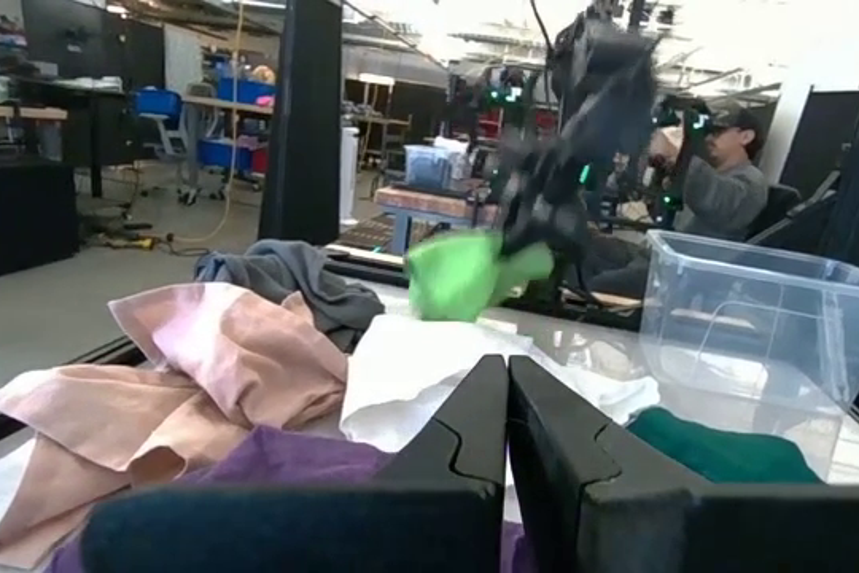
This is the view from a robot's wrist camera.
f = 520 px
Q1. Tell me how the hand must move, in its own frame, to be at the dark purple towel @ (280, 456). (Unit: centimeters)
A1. 11.4 centimetres to the left, 13.2 centimetres down and 14.6 centimetres forward in the gripper frame.

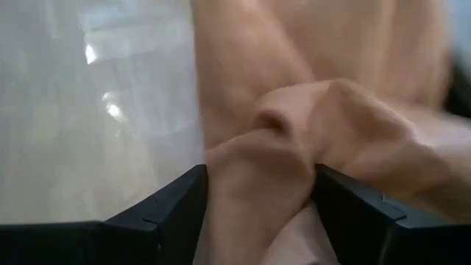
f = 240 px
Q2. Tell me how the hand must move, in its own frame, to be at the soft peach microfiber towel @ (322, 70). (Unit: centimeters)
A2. 3.3 centimetres to the right, 4.3 centimetres up and 3.6 centimetres forward in the gripper frame.

